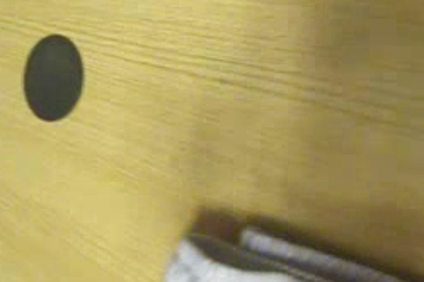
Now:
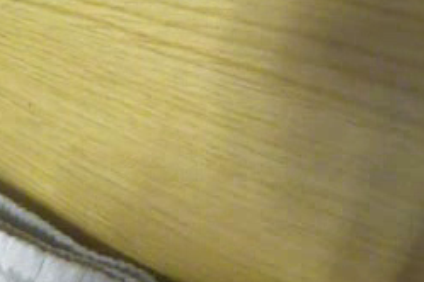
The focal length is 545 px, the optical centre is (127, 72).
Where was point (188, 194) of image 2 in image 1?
[409, 231]
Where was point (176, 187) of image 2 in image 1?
[399, 227]
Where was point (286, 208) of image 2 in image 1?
out of view
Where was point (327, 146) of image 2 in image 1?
out of view
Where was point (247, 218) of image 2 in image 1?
out of view
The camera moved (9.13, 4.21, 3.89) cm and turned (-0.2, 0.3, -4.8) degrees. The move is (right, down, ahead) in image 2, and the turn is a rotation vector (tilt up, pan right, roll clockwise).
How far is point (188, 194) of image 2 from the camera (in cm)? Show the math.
Same point in image 1: (409, 231)
Lens distortion: too large to triangulate
Depth by eye ≈ 15.8 cm
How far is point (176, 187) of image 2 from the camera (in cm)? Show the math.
Same point in image 1: (399, 227)
Lens distortion: too large to triangulate
Depth by eye ≈ 16.1 cm
